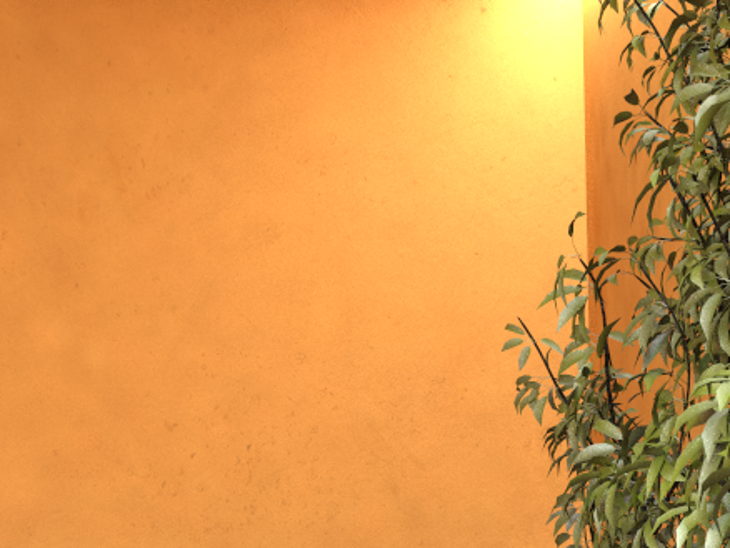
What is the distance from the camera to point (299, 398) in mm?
6020

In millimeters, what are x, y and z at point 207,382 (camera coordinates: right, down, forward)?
(-625, 434, 6022)

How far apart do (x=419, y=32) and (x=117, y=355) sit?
1776 mm

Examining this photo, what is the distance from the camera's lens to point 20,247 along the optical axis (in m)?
6.03

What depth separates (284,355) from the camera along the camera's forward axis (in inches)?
237

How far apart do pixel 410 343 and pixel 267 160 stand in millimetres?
938

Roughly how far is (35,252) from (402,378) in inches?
60.5

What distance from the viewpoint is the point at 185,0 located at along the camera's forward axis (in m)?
6.04

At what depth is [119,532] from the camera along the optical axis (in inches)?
237

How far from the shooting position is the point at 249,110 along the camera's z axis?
6.03m

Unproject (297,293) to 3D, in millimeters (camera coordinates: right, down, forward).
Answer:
(-268, 81, 6021)

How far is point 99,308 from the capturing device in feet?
19.8

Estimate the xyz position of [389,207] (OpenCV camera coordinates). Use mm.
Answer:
(100, -271, 6024)

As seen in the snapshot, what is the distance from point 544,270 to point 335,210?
0.88 metres

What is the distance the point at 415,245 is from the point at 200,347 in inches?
37.5

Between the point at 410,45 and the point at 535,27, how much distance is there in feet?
1.70

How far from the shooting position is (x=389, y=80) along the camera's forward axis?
6.03 meters

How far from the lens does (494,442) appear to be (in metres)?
6.01
